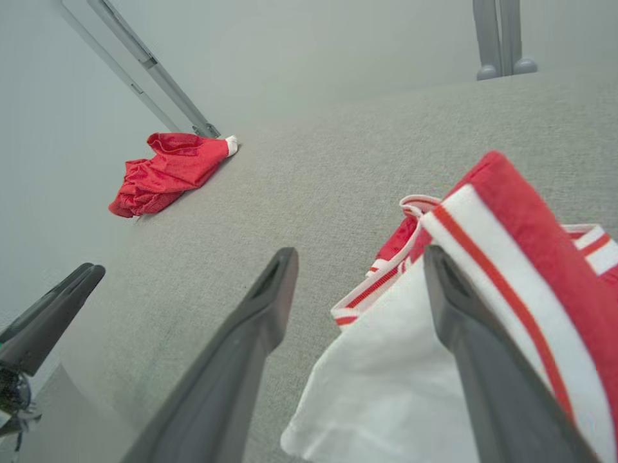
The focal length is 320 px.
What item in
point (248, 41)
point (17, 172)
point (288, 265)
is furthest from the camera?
point (17, 172)

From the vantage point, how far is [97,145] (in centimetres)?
110.7

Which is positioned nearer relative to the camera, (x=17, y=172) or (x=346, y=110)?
(x=346, y=110)

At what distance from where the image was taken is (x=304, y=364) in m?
0.239

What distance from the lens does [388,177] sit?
0.309 meters

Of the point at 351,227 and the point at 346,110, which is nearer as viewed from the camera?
the point at 351,227

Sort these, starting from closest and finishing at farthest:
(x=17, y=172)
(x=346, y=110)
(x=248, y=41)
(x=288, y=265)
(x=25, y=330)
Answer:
(x=288, y=265) < (x=25, y=330) < (x=346, y=110) < (x=248, y=41) < (x=17, y=172)

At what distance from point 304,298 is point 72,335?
15.09 inches

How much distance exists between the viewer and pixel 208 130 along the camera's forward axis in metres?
1.270

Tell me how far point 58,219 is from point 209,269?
95.9 cm

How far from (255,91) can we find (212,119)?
1.001 feet

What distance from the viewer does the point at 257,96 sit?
3.292 feet

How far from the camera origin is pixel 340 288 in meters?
0.258

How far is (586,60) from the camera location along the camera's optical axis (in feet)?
1.618

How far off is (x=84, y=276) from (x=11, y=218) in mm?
998

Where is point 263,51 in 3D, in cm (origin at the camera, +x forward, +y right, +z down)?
(85.5, -11.8, -47.7)

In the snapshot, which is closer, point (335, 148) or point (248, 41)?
point (335, 148)

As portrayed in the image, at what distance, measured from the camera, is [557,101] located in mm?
268

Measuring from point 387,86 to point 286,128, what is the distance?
0.363 m

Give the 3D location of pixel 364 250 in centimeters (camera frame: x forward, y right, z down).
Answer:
(26.7, 4.8, 1.6)

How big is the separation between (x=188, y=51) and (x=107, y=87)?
12.52 inches

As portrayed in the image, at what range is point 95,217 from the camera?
1126 mm

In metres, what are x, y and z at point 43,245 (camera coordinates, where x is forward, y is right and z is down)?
(1.051, -0.806, 0.042)
